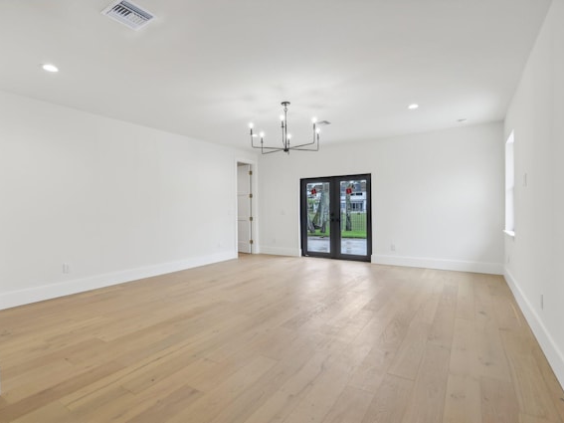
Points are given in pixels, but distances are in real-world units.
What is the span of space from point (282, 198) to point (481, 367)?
597cm

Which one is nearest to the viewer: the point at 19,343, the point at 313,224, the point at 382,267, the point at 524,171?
the point at 19,343

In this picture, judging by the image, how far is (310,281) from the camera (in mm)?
5030

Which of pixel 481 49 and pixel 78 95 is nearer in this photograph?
pixel 481 49

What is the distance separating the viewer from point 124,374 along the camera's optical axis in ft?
7.03

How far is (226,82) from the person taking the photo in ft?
11.4

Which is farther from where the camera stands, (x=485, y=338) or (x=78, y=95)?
(x=78, y=95)

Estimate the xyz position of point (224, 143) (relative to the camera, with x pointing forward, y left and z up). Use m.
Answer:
(6.88, 1.35, 1.57)

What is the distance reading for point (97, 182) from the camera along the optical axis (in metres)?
4.60

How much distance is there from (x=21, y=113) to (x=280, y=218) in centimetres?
556

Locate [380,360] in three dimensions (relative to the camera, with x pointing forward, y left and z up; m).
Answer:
(2.40, -0.77, -1.17)

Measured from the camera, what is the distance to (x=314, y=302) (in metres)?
3.89

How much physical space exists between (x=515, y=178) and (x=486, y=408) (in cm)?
335

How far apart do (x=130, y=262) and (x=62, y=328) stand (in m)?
2.14

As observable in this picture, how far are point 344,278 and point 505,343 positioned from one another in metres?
2.62

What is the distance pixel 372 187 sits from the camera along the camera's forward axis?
22.1 ft

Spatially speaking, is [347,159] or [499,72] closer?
[499,72]

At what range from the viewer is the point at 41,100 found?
391 centimetres

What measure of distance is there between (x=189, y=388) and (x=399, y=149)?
5948 millimetres

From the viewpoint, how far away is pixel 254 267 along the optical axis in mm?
6236

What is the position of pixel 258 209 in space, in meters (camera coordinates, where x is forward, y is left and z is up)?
(8.17, 0.67, 0.05)

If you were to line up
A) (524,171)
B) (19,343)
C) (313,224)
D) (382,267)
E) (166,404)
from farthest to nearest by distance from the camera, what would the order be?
1. (313,224)
2. (382,267)
3. (524,171)
4. (19,343)
5. (166,404)

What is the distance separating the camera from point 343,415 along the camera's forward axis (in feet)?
5.74
